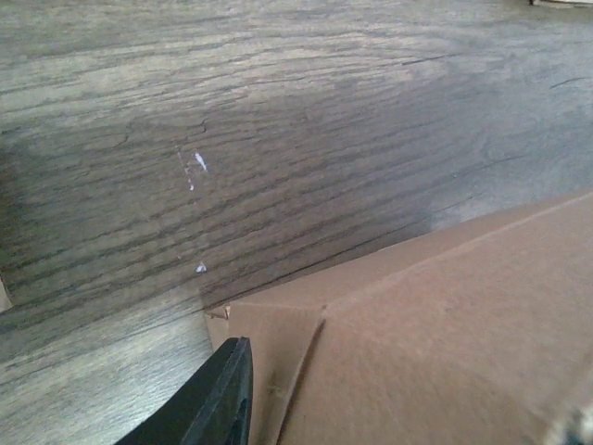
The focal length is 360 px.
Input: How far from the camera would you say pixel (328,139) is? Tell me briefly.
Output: Pixel (328,139) sits 0.256 meters from the camera.
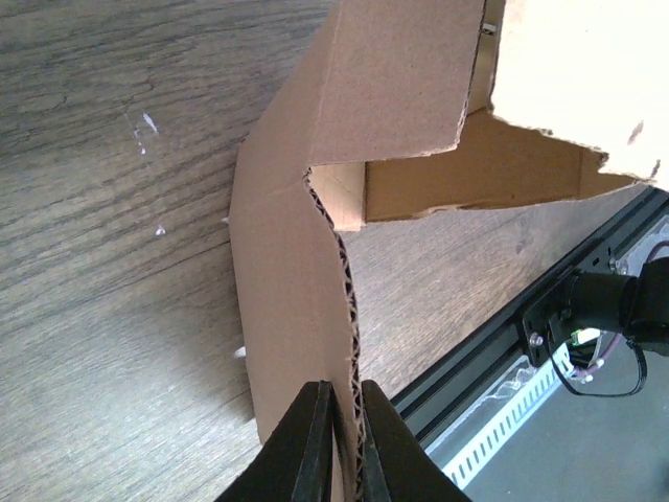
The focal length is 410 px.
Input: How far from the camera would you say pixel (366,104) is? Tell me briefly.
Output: Pixel (366,104) sits 0.090 meters from the camera.
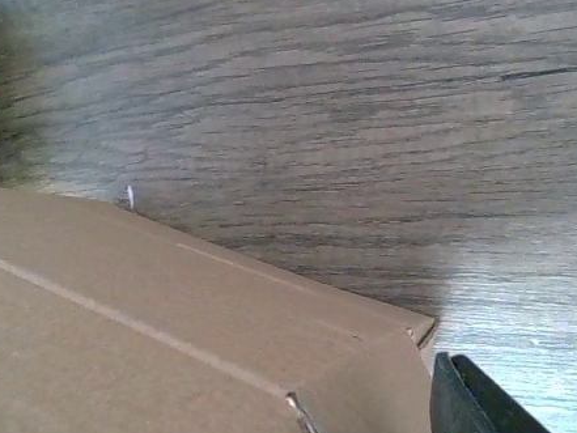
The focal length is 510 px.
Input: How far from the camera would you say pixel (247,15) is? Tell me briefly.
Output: Pixel (247,15) sits 0.240 meters from the camera.
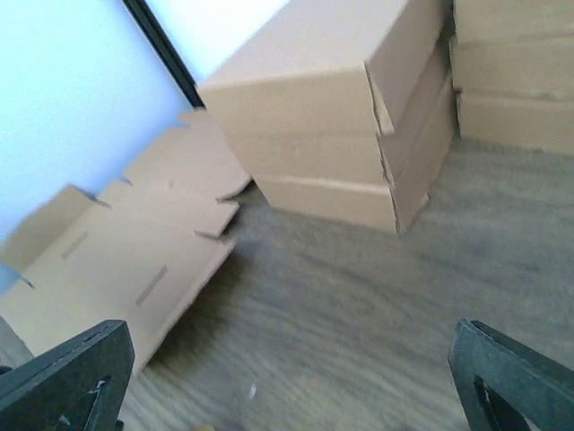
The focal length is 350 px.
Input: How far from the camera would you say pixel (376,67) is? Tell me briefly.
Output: Pixel (376,67) sits 0.251 meters from the camera.
